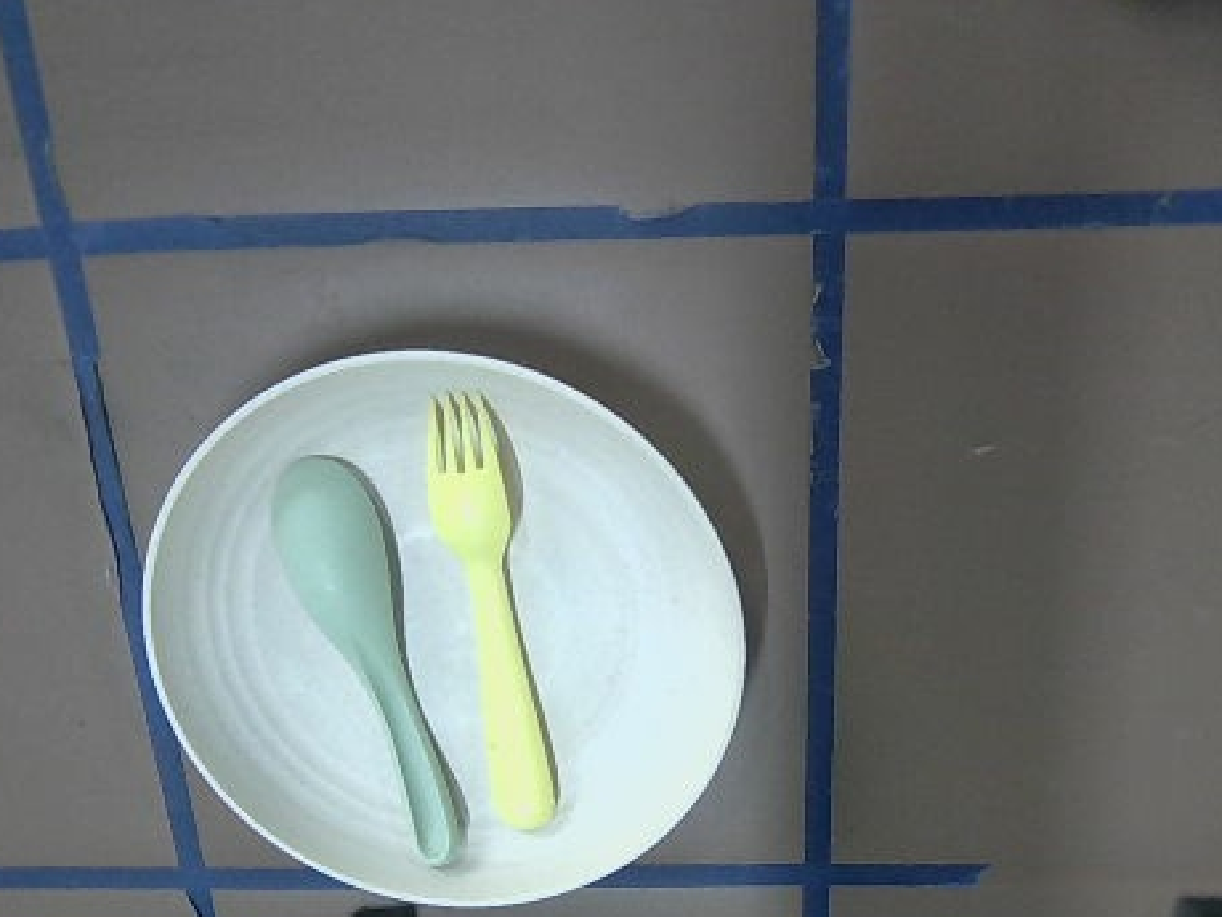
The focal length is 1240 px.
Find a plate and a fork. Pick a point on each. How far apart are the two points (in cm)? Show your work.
Plate: pixel (633, 607), depth ≈ 42.4 cm
Fork: pixel (500, 647), depth ≈ 42.2 cm
Offset in the image plane ≈ 4.7 cm
Depth offset = 42.4 − 42.2 = 0.2 cm
Distance = √(offset in the image plane² + depth offset²) = √(4.7² + 0.2²) = 4.7 cm
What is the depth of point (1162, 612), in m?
0.423
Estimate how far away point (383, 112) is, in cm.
36.8
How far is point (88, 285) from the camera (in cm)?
39.1
